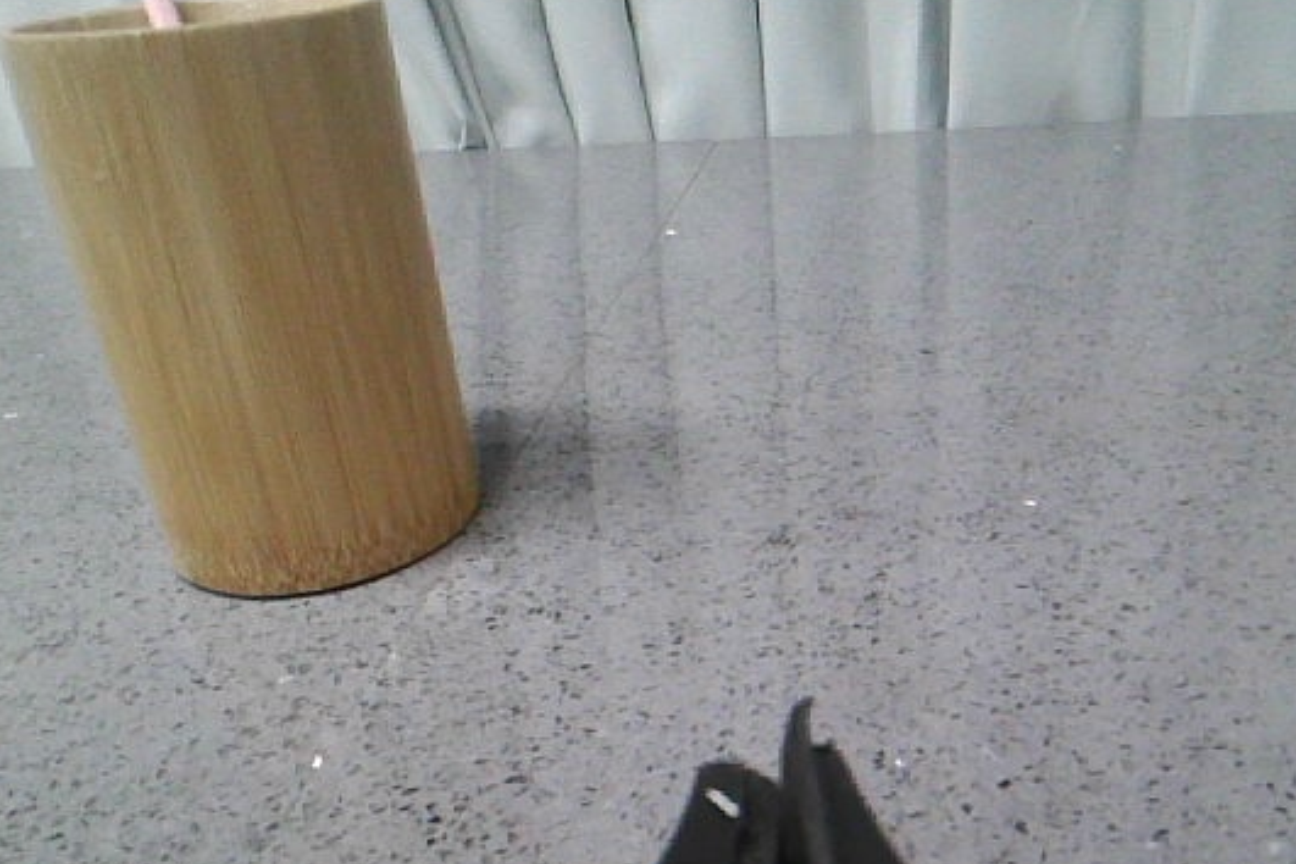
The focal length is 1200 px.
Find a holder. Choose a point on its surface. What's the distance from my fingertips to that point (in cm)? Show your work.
Where the fingertips would meet: at (782, 850), depth ≈ 11.7 cm
Holder: at (242, 289), depth ≈ 26.2 cm
Forward = object depth - fingertip depth = 26.2 - 11.7 = 14.5 cm
Right of the fingertips ≈ -11.3 cm
Down from the fingertips ≈ -8.2 cm
Total distance = √(forward² + right² + down²) = √(14.5² + (-11.3)² + (-8.2)²) = 20.1 cm
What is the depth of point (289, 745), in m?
0.25
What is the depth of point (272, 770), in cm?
24.0
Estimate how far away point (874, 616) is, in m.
0.27
